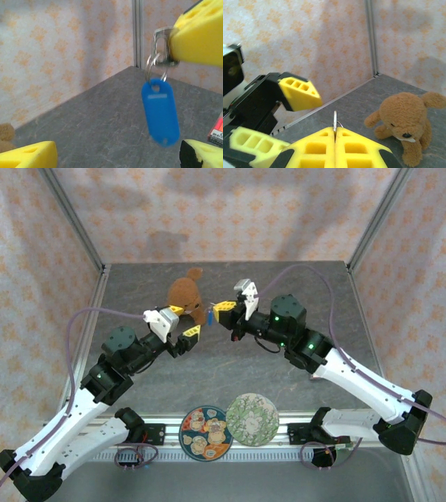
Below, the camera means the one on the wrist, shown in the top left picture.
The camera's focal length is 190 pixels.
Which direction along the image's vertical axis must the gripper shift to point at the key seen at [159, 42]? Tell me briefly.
Go up.
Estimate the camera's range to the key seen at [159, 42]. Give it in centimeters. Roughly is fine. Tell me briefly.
I'd estimate 12 centimetres.
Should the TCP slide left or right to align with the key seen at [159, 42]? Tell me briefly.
Hmm, right.
